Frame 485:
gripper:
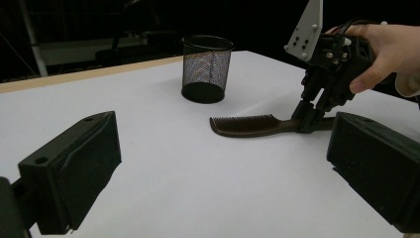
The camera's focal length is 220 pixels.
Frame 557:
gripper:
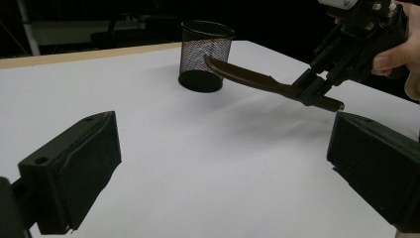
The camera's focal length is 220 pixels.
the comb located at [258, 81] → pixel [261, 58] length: 36.5 centimeters.
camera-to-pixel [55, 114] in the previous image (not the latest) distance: 30.7 centimeters.
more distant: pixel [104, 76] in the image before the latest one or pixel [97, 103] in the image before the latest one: Pixel [104, 76] in the image before the latest one.
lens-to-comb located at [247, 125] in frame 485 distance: 32.4 centimeters.
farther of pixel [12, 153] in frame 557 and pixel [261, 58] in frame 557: Pixel [261, 58] in frame 557.
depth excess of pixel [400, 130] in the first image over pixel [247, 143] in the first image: 7.8 centimeters.
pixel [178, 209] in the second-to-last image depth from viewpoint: 20.2 centimeters.
